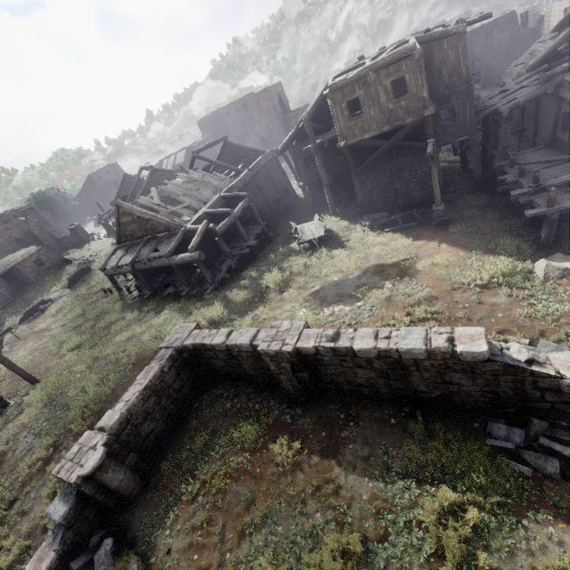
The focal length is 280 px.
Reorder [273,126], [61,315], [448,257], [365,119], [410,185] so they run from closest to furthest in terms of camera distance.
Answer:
[448,257] → [365,119] → [410,185] → [61,315] → [273,126]

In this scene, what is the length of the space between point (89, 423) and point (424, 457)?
41.6 feet

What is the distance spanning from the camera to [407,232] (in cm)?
1697

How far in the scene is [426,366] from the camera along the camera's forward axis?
7.18 m

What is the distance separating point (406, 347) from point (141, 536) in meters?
8.68

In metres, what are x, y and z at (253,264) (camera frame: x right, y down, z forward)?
(-2.19, -1.39, 19.78)

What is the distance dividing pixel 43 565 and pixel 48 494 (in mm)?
3138

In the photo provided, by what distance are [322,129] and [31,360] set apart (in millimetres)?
26638

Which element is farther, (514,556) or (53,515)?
(53,515)

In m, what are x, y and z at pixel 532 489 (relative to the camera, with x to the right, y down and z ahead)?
(5.22, 4.31, 6.02)

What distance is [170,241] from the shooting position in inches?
778

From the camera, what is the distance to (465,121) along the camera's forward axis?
658 inches

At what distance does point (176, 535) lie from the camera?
749 centimetres

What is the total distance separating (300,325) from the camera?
912 centimetres

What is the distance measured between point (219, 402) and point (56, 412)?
8.05m

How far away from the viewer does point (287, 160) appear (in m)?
30.6

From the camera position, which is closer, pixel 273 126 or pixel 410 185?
pixel 410 185

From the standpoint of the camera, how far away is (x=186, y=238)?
781 inches

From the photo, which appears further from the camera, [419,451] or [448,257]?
[448,257]

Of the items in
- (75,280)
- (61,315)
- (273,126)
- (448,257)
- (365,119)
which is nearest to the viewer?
(448,257)

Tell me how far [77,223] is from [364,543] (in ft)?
170

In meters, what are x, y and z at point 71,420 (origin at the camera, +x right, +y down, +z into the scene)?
(-9.03, 5.75, 12.07)

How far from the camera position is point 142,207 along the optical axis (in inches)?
821
